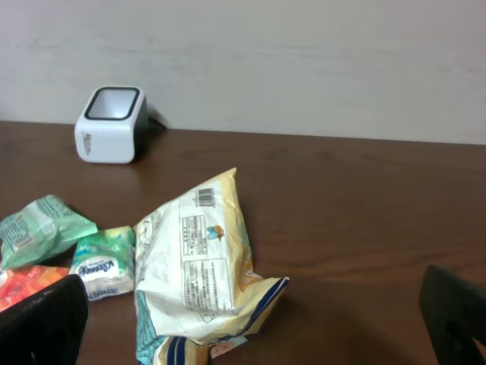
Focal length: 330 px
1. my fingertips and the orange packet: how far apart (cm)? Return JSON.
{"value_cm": 26}
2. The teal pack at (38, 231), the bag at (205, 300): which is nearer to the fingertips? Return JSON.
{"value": "bag"}
